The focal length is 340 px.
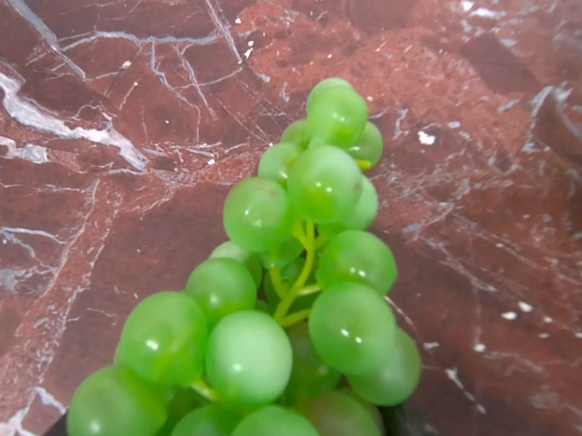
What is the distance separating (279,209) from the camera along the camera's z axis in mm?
87

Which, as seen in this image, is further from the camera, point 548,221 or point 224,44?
point 224,44

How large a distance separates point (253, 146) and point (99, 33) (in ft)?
0.339

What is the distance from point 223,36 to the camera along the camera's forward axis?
161 millimetres

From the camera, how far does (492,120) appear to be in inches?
5.93

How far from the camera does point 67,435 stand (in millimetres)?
66

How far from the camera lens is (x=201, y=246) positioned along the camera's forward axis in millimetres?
126

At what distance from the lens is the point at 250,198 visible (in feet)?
0.284

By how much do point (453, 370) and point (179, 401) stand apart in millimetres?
87

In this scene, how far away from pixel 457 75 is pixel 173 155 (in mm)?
125

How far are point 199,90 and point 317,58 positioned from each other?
0.182 ft

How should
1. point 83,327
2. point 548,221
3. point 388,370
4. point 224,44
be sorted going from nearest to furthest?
point 388,370 < point 83,327 < point 548,221 < point 224,44

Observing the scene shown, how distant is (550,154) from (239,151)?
0.118 metres

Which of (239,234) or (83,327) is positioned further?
(83,327)

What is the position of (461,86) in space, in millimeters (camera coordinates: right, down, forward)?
(69, -52, 156)

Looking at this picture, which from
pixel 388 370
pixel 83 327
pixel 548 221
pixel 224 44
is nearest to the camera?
pixel 388 370

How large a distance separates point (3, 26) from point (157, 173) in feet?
0.424

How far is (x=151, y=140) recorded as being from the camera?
0.140m

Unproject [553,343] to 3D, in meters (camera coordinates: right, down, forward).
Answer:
(0.080, 0.037, 0.122)

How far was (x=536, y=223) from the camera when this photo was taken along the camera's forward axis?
136mm

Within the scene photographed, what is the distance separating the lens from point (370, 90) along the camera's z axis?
0.504 ft

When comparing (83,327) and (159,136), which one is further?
(159,136)

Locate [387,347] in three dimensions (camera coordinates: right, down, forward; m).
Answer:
(0.019, 0.025, 0.075)
